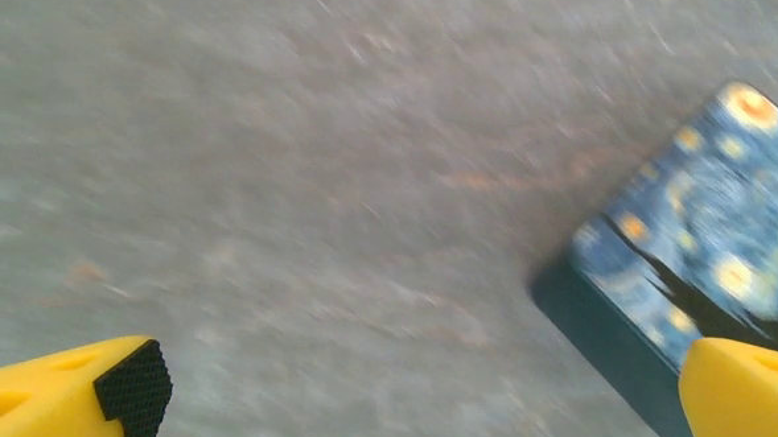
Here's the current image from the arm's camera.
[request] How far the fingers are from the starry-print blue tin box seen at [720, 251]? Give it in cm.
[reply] Roughly 22 cm.
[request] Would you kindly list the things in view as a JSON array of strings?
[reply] ["box with a painted starry-night print", "two gripper fingers", "grey mottled surface"]
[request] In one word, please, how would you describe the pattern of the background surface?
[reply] Mottled
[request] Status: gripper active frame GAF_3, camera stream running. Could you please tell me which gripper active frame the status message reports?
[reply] GAF_3
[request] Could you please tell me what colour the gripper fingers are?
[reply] Yellow, with a black pad
